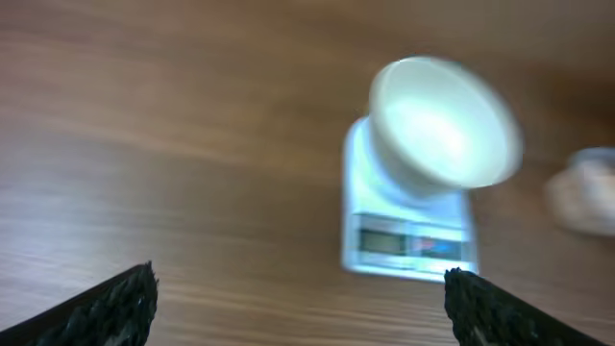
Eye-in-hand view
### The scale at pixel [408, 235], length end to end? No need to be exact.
around 26cm

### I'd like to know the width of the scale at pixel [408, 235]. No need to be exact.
Looks like 17cm.

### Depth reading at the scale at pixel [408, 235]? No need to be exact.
Close to 35cm.

